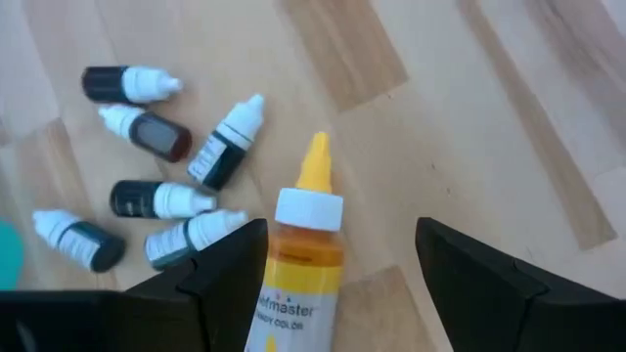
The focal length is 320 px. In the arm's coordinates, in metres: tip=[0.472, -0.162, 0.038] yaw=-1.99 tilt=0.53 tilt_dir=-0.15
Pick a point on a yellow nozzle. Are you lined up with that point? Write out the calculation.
Yellow nozzle: pixel (314, 181)
Going straight down, the gripper lands at: (350, 233)
Offset right in the image ≈ -0.014 m
Offset up in the image ≈ 0.021 m
Image right, in the arm's axes = (cos(yaw), sin(yaw)) = (cos(-1.99), sin(-1.99)) = (-0.407, -0.913)
Image up, in the arm's axes = (-sin(yaw), cos(yaw)) = (0.913, -0.407)
Move = offset right · image right + offset up · image up = -0.014 · (-0.407, -0.913) + 0.021 · (0.913, -0.407) = (0.025, 0.004) m
New position = tip + move = (0.472, -0.162) + (0.025, 0.004) = (0.497, -0.158) m
Length of the move = √(0.025² + 0.004²) = 0.025 m
Lined up (within 0.02 m)? 0.025 ≥ 0.02, so no
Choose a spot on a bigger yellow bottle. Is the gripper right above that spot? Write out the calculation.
Bigger yellow bottle: pixel (294, 314)
Going straight down, the gripper lands at: (350, 233)
Offset right in the image ≈ -0.019 m
Offset up in the image ≈ -0.029 m
Image right, in the arm's axes = (cos(yaw), sin(yaw)) = (cos(-1.99), sin(-1.99)) = (-0.407, -0.913)
Image up, in the arm's axes = (-sin(yaw), cos(yaw)) = (0.913, -0.407)
Move = offset right · image right + offset up · image up = -0.019 · (-0.407, -0.913) + (-0.029) · (0.913, -0.407) = (-0.019, 0.029) m
New position = tip + move = (0.472, -0.162) + (-0.019, 0.029) = (0.453, -0.133) m
Length of the move = √((-0.019)² + 0.029²) = 0.035 m
Lined up (within 0.02 m)? 0.035 ≥ 0.02, so no
